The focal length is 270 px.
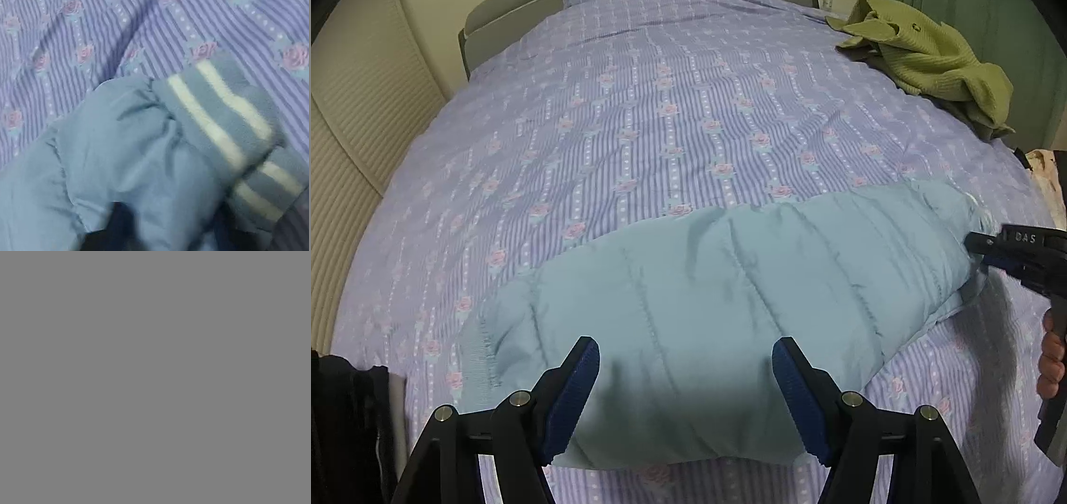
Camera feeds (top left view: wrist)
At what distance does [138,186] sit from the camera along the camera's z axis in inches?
4.63

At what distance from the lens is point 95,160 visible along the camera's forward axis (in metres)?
0.134

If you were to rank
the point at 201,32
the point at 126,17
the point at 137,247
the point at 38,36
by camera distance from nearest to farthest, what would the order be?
the point at 137,247 → the point at 201,32 → the point at 126,17 → the point at 38,36

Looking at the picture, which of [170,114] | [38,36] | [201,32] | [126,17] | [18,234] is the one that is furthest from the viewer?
[38,36]

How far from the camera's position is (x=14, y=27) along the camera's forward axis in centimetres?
33.3

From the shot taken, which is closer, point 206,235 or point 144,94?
point 206,235

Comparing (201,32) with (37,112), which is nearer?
(201,32)

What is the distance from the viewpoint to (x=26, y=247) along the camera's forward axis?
0.145 meters

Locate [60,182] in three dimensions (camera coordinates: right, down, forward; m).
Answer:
(-0.054, 0.032, 0.148)

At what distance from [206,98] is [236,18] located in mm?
97

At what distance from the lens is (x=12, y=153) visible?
0.767ft

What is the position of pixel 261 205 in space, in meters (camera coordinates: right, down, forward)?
(0.047, 0.035, 0.110)

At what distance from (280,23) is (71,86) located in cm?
17.6

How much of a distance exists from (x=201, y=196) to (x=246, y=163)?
2.3 centimetres

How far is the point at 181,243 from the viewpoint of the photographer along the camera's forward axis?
4.04 inches

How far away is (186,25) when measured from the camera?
0.204 meters

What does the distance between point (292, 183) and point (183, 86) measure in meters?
0.069

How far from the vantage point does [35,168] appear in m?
0.165

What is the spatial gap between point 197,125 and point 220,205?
0.036 meters

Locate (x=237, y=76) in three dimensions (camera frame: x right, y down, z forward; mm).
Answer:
(40, -24, 128)

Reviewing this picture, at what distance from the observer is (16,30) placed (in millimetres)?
327

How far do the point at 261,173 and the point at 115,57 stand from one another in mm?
155
